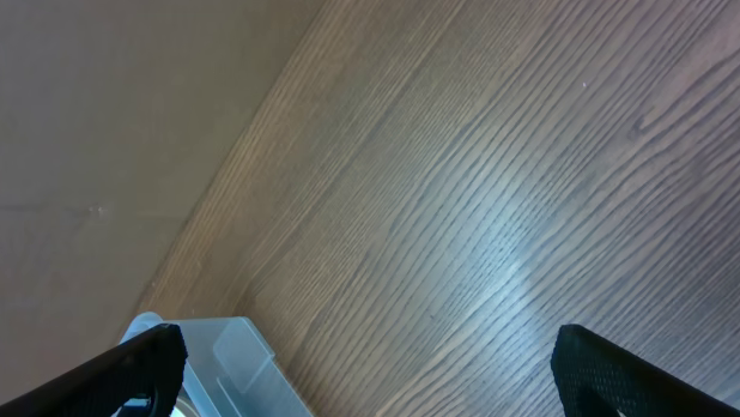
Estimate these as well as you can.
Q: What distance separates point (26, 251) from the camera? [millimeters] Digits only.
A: 432
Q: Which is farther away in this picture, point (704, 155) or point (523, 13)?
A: point (523, 13)
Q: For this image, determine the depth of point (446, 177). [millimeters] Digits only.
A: 392
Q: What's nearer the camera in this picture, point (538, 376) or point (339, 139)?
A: point (538, 376)
